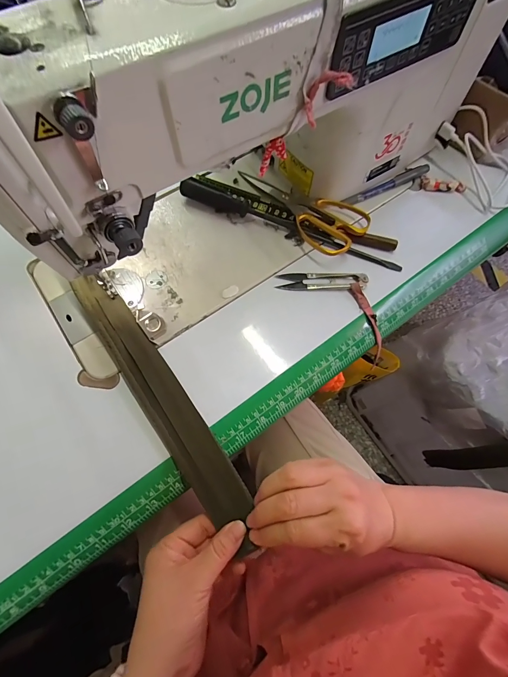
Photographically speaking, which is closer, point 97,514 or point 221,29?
point 221,29

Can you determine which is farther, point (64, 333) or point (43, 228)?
point (64, 333)

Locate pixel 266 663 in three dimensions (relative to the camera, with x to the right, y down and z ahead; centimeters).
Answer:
(1.0, 26.7, 26.9)

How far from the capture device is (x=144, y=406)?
0.312 meters

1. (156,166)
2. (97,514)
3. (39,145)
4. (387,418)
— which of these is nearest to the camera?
(39,145)

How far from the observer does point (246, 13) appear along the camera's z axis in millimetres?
193

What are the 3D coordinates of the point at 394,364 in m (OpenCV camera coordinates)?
(0.277, 0.052, 0.645)

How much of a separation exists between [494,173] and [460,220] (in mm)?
99

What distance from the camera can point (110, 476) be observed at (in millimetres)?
297

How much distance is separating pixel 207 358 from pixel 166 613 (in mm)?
208

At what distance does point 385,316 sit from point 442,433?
46.9 centimetres

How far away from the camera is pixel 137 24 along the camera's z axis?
7.29 inches

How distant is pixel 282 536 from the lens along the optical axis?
23.9 centimetres

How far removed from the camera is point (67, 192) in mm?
213

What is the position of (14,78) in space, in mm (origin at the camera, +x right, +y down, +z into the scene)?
(-121, -131, 165)

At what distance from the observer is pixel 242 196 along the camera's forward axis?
0.420 m

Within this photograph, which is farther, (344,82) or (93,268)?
(93,268)

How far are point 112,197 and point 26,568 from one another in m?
0.307

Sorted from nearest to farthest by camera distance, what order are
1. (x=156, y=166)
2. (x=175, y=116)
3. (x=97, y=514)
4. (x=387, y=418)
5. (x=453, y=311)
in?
(x=175, y=116), (x=156, y=166), (x=97, y=514), (x=387, y=418), (x=453, y=311)

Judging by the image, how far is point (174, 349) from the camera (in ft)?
1.112

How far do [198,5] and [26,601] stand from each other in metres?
0.454

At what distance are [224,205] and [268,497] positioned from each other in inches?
13.00

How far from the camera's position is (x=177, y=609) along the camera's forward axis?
23.7 centimetres
